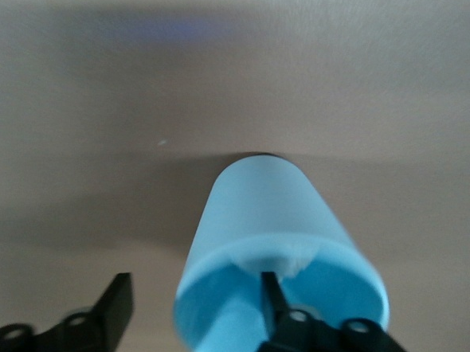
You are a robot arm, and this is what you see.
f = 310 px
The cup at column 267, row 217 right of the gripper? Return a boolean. true
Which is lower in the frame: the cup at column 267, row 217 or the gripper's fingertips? the gripper's fingertips
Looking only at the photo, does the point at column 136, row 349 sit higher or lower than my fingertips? lower
